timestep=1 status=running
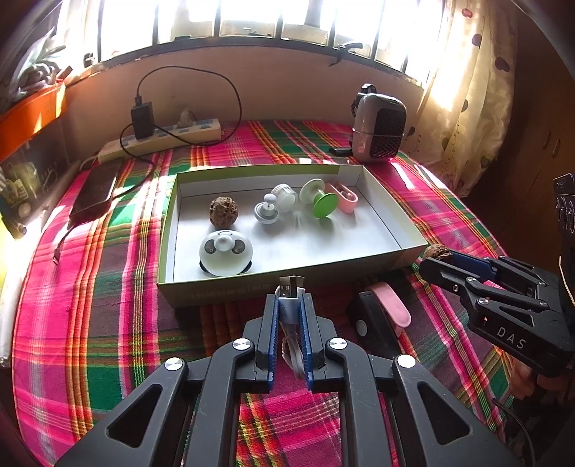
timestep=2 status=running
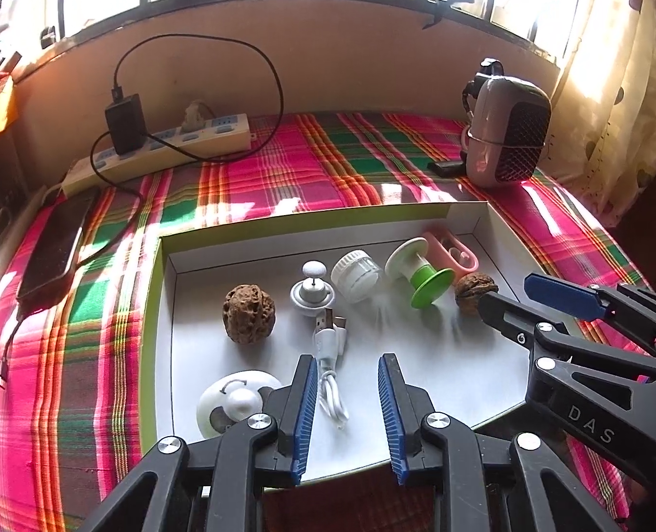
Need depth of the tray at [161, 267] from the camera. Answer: Looks like 6.3 inches.
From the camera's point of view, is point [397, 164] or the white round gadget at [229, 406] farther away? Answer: Point [397, 164] is further.
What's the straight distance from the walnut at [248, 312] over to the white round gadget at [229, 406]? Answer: Best guess: 1.9 inches.
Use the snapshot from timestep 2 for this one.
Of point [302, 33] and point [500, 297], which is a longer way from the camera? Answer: Point [302, 33] is deeper.
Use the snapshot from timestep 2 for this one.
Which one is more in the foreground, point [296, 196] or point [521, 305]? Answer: Pretty sure it's point [521, 305].
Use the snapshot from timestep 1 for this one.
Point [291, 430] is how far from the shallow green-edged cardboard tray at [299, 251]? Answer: Roughly 6.1 inches in a straight line.
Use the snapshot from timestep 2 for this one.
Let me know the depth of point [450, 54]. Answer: 15.4 inches, roughly.
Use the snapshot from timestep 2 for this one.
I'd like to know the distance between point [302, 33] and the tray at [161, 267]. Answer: It's about 15.0 inches.
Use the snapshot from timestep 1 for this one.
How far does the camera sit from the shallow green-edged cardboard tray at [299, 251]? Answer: About 8.2 inches from the camera.
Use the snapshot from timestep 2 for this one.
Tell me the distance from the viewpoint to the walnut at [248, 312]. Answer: About 5.7 inches from the camera.
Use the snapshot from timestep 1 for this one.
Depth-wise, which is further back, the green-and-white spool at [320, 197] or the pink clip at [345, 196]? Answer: The pink clip is further.
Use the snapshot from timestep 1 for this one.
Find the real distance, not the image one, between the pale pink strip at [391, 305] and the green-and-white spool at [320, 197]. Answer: Around 5.1 inches.
